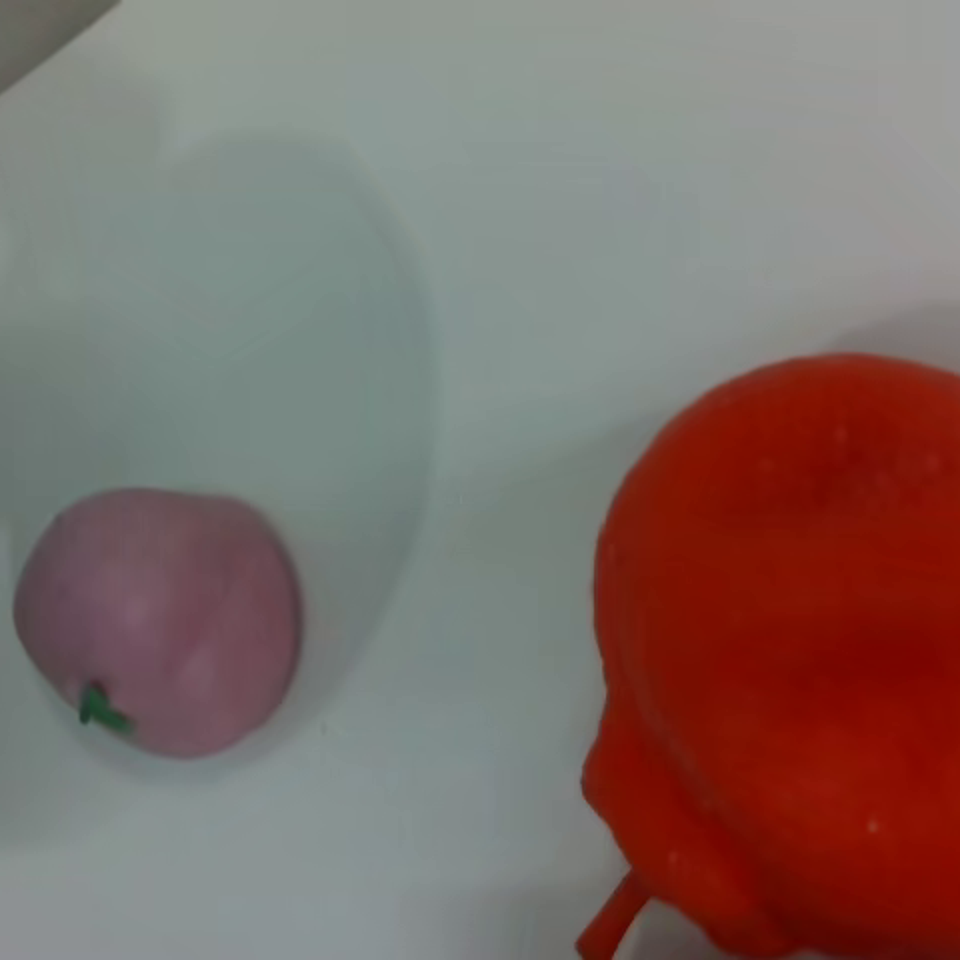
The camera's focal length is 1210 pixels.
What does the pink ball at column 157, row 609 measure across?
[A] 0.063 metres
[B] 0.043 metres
[A]
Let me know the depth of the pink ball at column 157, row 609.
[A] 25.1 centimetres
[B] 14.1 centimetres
[A]
